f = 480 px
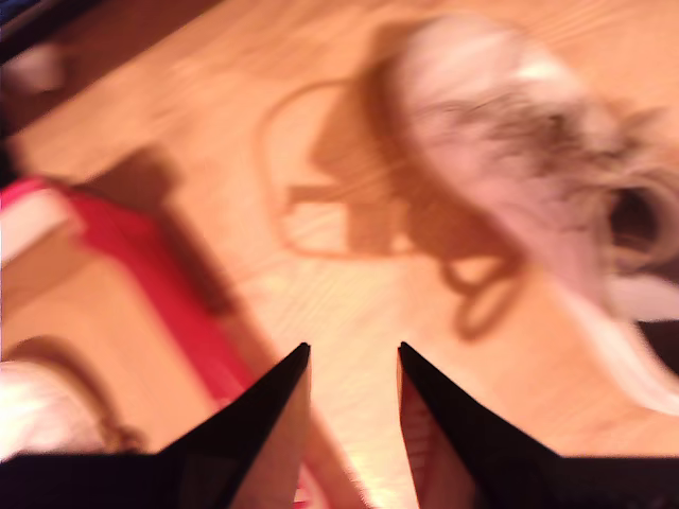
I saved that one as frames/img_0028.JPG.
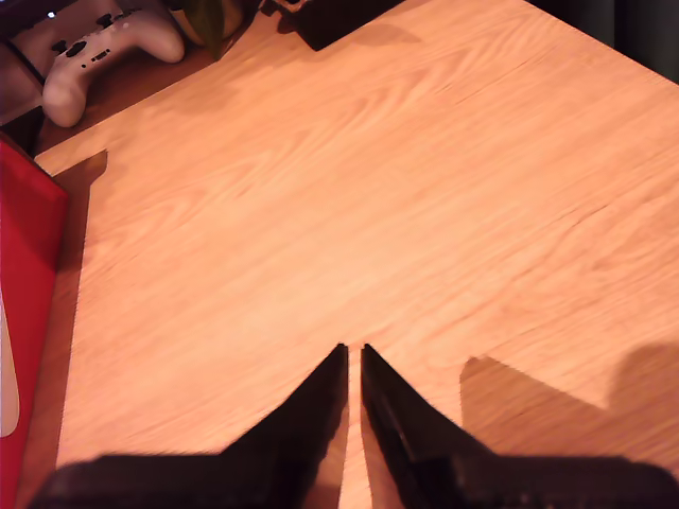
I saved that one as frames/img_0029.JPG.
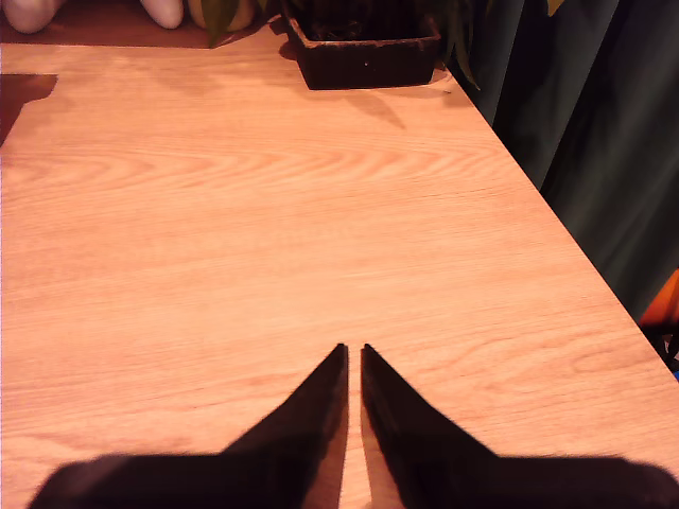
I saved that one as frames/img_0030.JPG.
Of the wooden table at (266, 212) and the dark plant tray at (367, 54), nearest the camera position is the wooden table.
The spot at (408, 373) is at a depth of 9.3 in.
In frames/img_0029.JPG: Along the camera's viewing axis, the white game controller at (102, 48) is 19.4 in out.
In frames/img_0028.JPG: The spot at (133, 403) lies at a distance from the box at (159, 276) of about 4.3 in.
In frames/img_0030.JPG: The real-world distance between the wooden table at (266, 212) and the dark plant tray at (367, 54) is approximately 7.1 in.
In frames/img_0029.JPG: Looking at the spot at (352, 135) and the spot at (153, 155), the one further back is the spot at (153, 155).
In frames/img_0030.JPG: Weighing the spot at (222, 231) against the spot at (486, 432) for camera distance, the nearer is the spot at (486, 432).
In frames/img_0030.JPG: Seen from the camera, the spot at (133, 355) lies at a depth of 9.2 in.
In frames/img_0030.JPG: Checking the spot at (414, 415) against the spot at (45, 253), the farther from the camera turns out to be the spot at (45, 253).
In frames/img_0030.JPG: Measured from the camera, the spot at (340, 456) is 4.3 in away.
